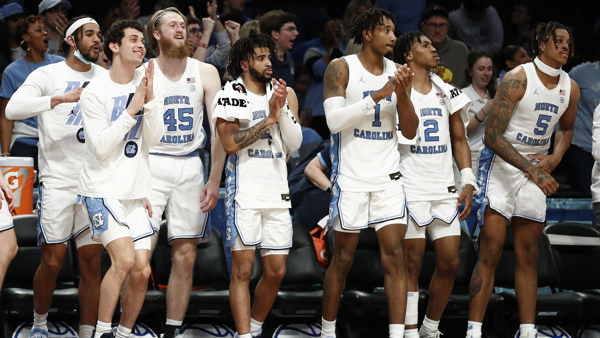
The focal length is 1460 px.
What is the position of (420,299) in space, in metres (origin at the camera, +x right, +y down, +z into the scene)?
(0.99, 1.06, 11.92)

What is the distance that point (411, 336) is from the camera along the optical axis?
10766 mm

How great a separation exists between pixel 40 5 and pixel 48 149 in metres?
4.98

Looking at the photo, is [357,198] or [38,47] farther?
[38,47]

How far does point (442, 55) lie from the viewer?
1706 centimetres

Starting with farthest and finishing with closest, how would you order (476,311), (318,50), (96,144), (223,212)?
1. (318,50)
2. (223,212)
3. (476,311)
4. (96,144)

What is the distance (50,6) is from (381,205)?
20.3 feet

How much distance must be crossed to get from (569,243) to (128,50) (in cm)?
537

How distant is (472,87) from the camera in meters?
15.5

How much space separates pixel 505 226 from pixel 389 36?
6.06 feet

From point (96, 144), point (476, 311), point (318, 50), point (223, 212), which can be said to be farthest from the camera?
point (318, 50)

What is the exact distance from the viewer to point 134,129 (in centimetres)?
987

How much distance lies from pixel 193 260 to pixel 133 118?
1828 mm

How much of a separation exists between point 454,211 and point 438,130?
0.65 meters

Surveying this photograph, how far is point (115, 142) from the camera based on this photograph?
9383 mm

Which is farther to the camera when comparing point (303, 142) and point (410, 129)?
point (303, 142)

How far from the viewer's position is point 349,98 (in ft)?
35.5

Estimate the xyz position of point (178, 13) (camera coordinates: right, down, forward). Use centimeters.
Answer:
(-93, -119, 1113)

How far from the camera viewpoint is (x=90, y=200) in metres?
9.62

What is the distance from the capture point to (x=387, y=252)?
34.2 feet

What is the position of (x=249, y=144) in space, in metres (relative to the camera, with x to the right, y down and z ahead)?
(-0.35, -0.17, 10.26)

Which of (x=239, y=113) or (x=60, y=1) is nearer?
(x=239, y=113)

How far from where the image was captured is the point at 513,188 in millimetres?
11414
